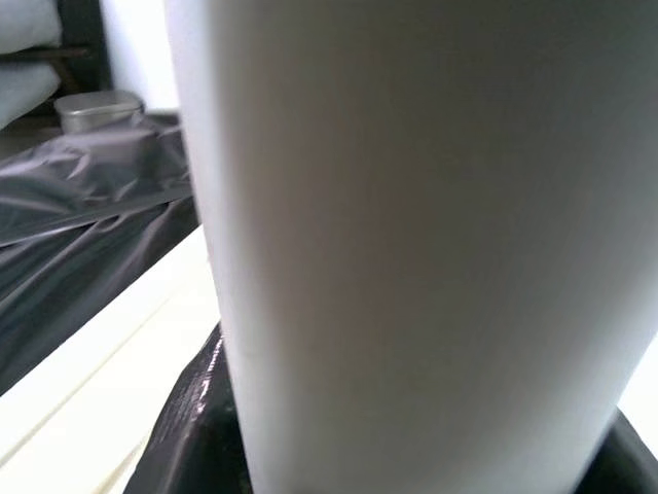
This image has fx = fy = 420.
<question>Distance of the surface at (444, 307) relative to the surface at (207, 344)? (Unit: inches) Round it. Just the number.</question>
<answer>2</answer>
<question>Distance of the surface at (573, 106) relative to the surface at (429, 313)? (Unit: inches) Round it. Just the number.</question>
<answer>1</answer>
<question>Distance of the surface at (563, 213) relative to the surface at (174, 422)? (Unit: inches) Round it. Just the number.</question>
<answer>2</answer>
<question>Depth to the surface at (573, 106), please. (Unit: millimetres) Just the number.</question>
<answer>41</answer>
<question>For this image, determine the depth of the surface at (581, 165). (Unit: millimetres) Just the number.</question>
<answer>43</answer>
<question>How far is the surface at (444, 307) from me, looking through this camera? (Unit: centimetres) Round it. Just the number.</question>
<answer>5</answer>
